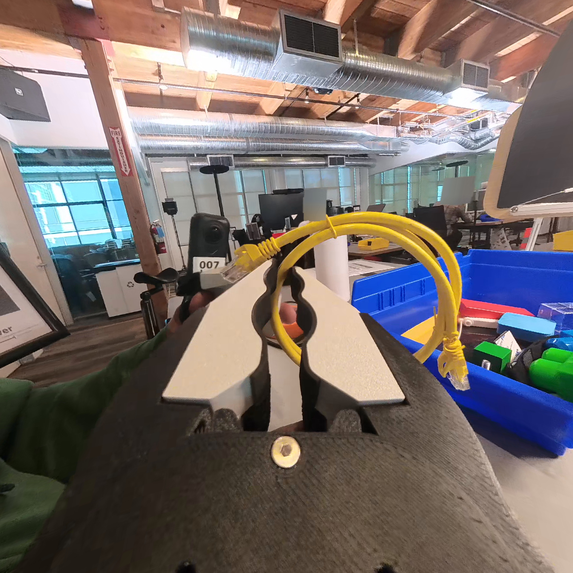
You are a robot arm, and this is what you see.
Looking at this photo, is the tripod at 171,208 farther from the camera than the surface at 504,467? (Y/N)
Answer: Y
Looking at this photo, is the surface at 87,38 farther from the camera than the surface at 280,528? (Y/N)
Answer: Y
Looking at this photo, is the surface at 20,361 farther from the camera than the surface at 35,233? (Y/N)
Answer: N
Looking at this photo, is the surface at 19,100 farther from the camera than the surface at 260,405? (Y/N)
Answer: Y
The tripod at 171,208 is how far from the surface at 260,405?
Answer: 5.29 metres
